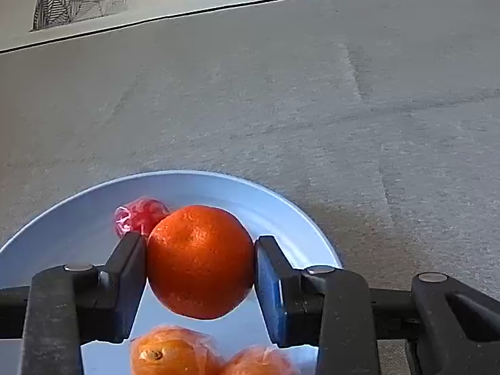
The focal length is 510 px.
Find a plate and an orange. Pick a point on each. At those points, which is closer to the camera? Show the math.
Plate: at (294, 215), depth ≈ 25.1 cm
Orange: at (201, 260), depth ≈ 12.4 cm
Depths: 12.4 < 25.1
Closer: orange
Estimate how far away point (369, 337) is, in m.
0.071
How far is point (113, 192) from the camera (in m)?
0.297
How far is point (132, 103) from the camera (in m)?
0.417
